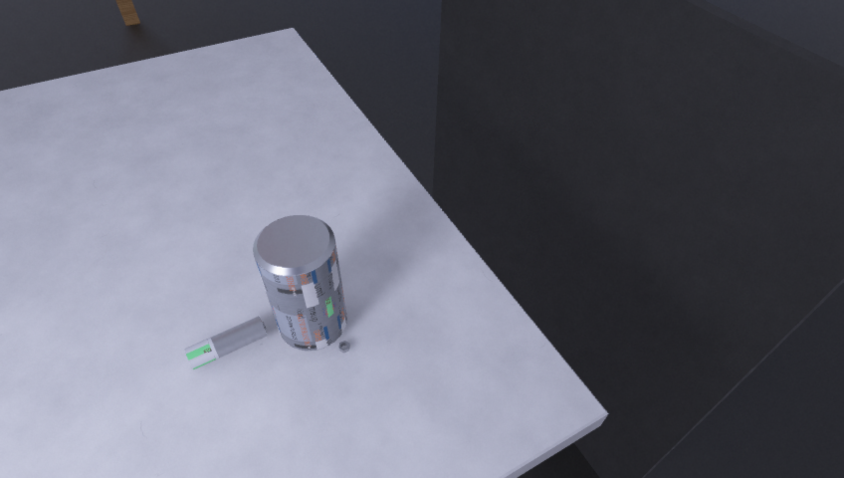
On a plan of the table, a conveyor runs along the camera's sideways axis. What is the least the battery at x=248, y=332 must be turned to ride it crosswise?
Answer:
Approximately 57°
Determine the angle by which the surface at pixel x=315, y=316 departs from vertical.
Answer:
Approximately 0°
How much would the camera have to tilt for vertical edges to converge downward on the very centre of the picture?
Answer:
Approximately 42°
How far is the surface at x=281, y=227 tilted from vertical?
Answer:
Approximately 90°
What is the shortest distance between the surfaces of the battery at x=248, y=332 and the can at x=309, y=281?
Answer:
Approximately 0.011 meters
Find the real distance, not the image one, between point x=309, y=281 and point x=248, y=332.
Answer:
Approximately 0.112 meters
